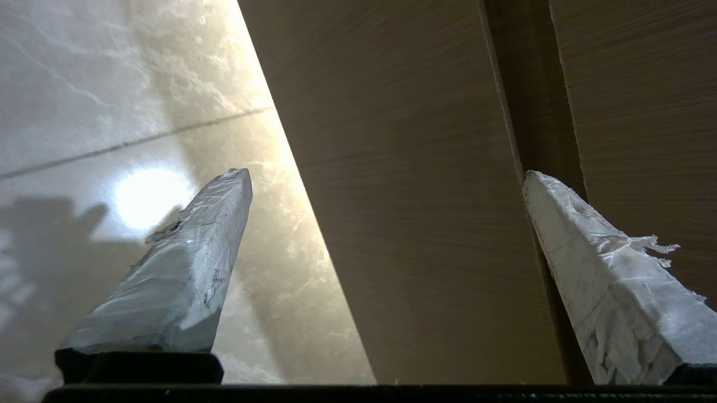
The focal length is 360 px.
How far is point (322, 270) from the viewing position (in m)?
0.67

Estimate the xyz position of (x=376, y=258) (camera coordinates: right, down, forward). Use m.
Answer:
(0.016, 0.052, 0.352)

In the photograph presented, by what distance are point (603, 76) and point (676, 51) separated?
2.4cm

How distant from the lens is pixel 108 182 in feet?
1.57

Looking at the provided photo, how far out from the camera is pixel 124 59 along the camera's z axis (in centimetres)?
49.1

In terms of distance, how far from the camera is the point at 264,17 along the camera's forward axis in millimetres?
344

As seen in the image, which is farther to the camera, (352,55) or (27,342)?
(27,342)

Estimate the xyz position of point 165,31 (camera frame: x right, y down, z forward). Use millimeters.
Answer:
(-284, -255, 521)

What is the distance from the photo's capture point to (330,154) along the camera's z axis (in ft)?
1.13

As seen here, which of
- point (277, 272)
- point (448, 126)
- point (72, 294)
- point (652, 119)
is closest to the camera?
point (652, 119)

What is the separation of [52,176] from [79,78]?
0.13 metres

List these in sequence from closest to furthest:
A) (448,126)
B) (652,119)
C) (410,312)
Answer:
1. (652,119)
2. (448,126)
3. (410,312)

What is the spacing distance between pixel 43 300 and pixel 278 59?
414mm

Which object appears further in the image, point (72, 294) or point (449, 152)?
point (72, 294)

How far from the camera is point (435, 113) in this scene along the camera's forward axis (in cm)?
22.6

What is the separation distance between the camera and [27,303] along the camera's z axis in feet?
1.42

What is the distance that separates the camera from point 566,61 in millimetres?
159

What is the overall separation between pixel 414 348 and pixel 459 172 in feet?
0.70

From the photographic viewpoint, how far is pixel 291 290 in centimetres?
63.2

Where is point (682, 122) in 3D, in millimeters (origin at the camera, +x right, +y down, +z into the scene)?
(123, -32, 136)

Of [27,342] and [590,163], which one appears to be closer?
[590,163]

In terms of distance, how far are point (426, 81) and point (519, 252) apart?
0.389ft

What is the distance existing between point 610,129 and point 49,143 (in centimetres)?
57.6
